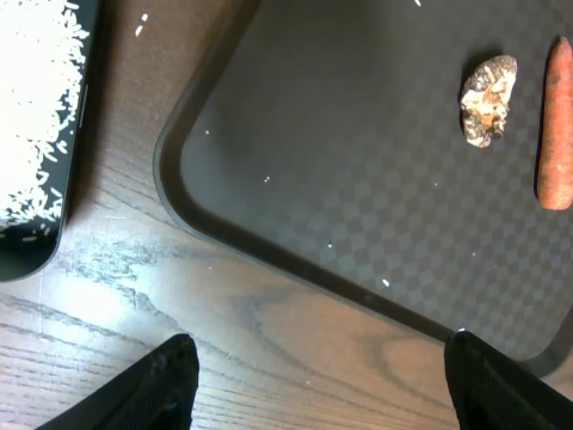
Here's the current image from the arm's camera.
[request] Which half of the frame is the better place to drop a tool that must not touch the small brownish food scrap @ (x=488, y=87), right or left?
(A) left (B) right
[reply] A
[request] After turning the picture upside down, would the small brownish food scrap @ (x=488, y=87) end up nearer the bottom edge than the orange carrot @ (x=556, y=173)?
(A) yes (B) no
[reply] A
